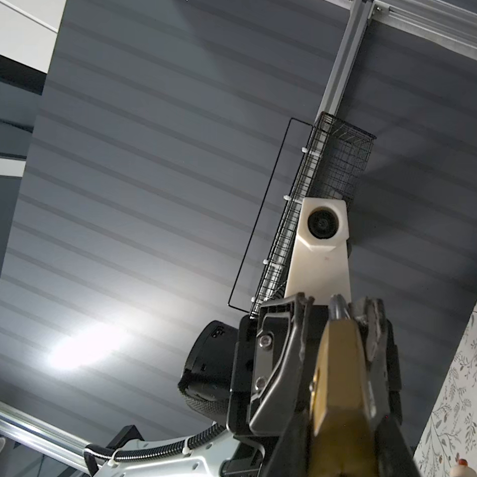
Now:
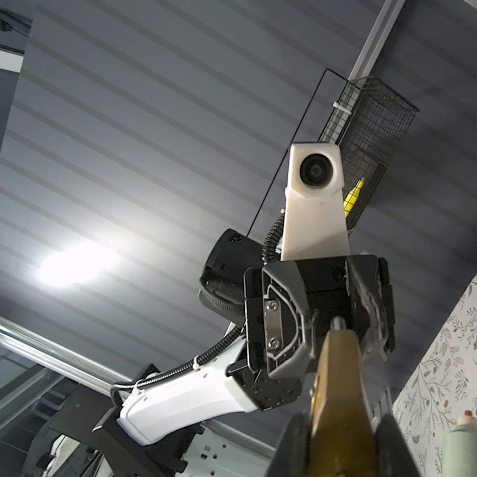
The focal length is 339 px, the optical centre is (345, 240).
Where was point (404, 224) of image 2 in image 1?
[394, 259]
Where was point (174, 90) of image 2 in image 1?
[156, 162]
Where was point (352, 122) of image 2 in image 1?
[324, 165]
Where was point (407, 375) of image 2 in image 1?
[420, 428]
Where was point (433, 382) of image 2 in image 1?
[444, 433]
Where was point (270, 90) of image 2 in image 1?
[244, 148]
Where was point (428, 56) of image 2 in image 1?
[391, 90]
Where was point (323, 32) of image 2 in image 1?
[287, 88]
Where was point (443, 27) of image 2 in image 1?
[400, 62]
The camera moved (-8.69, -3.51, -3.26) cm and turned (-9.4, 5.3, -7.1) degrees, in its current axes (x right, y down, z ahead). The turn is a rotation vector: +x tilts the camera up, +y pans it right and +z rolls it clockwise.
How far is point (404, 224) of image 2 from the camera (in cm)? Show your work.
Same point in image 1: (394, 259)
Lens distortion: small
With the camera's turn undone = (394, 259) rotated by (9.4, -5.3, 7.1) degrees = (363, 207)
Shift in x = 363 - 404 = -41 px
Pixels from centre = 363 - 345 = 18 px
Depth = (focal length * move right - pixels from centre * move ahead) / shift = (339 * (-8.69) - 18 * (-3.26)) / (-41) = (-2945.91 - (-58.68)) / (-41) = -2887.23 / (-41) = 70.4 cm
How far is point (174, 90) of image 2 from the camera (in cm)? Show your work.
Same point in image 1: (156, 162)
Lens distortion: small, but non-square pixels can throw off triangulation
Depth by eye ≈ 63.5 cm
